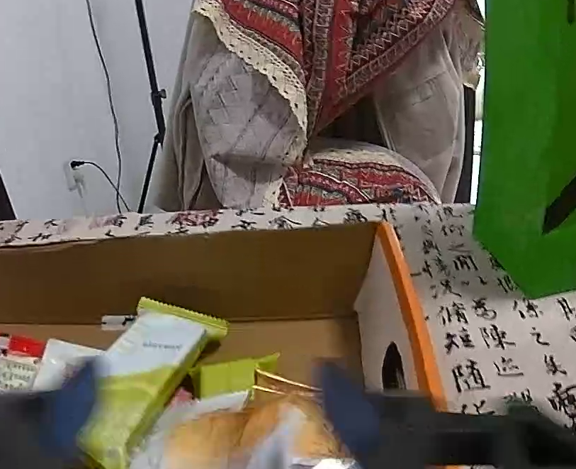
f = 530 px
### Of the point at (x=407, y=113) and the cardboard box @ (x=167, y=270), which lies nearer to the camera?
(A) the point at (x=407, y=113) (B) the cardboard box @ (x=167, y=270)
B

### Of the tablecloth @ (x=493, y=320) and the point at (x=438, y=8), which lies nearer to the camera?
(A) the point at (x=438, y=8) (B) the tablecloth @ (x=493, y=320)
B

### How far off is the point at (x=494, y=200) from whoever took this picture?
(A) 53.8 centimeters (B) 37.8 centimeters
B

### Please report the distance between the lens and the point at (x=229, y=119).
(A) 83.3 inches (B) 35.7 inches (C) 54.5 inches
B

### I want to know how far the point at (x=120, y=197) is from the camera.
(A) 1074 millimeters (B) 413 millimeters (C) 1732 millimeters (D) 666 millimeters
C

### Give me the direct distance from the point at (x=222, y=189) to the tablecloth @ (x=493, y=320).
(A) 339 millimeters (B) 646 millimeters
B

